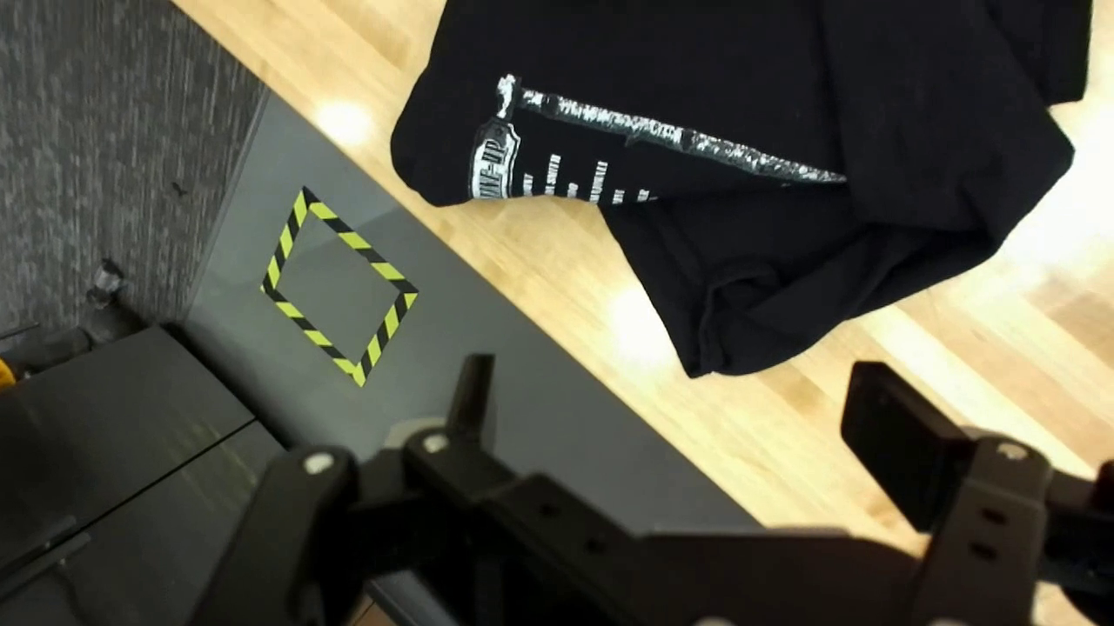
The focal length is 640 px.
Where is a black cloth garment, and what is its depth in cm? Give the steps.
Position in the image: (810, 144)
Edges: (412, 188), (1048, 188)
Span in pixels = 1048 − 412 = 636 px
Actual span ≈ 39.3 cm
Depth = focal length × actual span / span in pixels = 640 × 39.3 / 636 = 39.5 cm
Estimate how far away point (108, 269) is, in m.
2.265
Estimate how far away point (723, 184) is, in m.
0.406
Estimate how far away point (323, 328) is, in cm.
196.4
